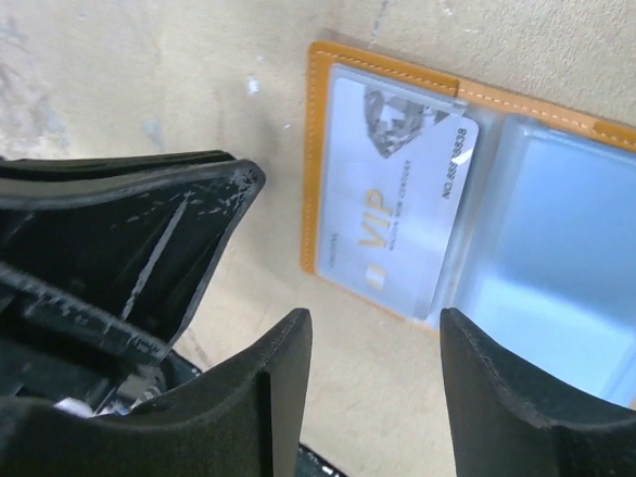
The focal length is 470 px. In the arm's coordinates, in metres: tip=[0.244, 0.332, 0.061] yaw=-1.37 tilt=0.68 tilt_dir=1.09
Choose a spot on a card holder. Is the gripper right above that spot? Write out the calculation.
Card holder: at (507, 209)
Where the gripper would land: (430, 267)
Offset right in the image ≈ 0.027 m
Offset up in the image ≈ 0.029 m
Image right, in the arm's axes = (cos(yaw), sin(yaw)) = (cos(-1.37), sin(-1.37)) = (0.199, -0.980)
Image up, in the arm's axes = (-sin(yaw), cos(yaw)) = (0.980, 0.199)
Move = offset right × image right + offset up × image up = 0.027 × (0.199, -0.980) + 0.029 × (0.980, 0.199) = (0.034, -0.021) m
Target = tip + move = (0.244, 0.332) + (0.034, -0.021) = (0.278, 0.311) m
Distance to move = √(0.034² + (-0.021)²) = 0.040 m
Lined up (within 0.02 m)? 0.040 ≥ 0.02, so no
